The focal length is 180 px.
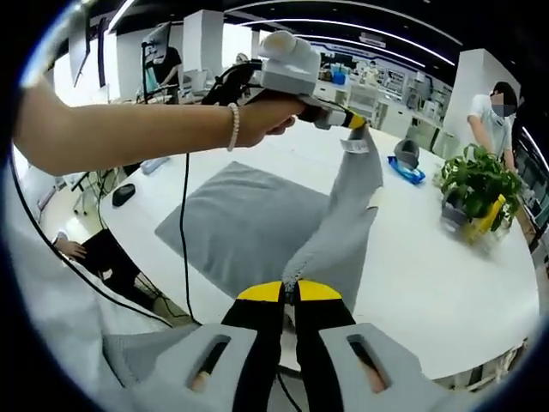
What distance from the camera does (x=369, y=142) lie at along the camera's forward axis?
0.260 m

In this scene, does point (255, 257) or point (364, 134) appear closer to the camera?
point (364, 134)

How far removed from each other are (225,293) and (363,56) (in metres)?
6.754

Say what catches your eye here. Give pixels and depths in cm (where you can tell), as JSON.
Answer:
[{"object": "white table", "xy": [412, 275], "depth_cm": 30.8}, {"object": "grey towel", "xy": [244, 227], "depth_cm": 38.4}, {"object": "taut strip", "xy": [346, 215]}]

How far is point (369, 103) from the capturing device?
2.197 meters

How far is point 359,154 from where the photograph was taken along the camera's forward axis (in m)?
0.262

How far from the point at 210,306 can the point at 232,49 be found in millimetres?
5774

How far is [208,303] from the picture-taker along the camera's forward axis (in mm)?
259

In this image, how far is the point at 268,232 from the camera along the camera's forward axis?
1.249 feet

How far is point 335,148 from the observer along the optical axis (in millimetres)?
692

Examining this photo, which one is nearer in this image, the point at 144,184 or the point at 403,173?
the point at 144,184

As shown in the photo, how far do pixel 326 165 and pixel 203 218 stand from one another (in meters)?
0.418

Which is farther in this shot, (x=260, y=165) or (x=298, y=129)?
(x=298, y=129)

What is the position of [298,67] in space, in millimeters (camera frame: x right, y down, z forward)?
(15, -144, 156)

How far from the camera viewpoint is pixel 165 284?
26.7cm

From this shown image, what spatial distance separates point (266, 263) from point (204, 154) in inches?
18.70

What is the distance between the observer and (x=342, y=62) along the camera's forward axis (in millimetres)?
4302

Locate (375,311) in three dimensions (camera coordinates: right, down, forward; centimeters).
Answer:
(17.0, 20.4, 25.9)
